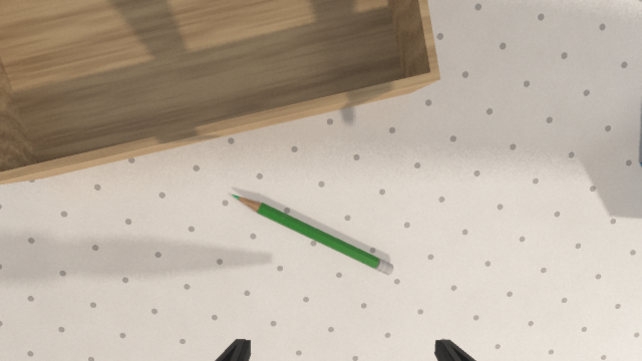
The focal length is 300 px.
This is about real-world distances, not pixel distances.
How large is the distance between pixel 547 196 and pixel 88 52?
284 millimetres

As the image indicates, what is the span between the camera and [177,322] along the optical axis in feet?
0.633

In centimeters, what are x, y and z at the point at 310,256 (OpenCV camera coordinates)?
(-0.7, 4.8, 19.0)

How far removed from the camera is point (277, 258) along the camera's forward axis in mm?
189

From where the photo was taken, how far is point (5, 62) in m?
0.166

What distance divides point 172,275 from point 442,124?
0.191 metres

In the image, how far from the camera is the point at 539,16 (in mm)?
175

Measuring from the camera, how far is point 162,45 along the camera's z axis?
0.167 meters

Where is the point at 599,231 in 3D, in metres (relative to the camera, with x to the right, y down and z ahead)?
(0.180, 0.033, 0.194)

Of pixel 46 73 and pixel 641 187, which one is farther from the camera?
pixel 641 187

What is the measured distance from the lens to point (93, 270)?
0.612 ft

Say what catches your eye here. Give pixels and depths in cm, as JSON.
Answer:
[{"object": "pencil", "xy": [318, 236], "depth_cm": 18.1}]

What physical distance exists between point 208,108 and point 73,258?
125mm

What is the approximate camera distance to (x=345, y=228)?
7.41 inches

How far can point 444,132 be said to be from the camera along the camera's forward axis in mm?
182

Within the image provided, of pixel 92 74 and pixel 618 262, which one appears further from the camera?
pixel 618 262

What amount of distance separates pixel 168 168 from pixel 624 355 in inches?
12.90
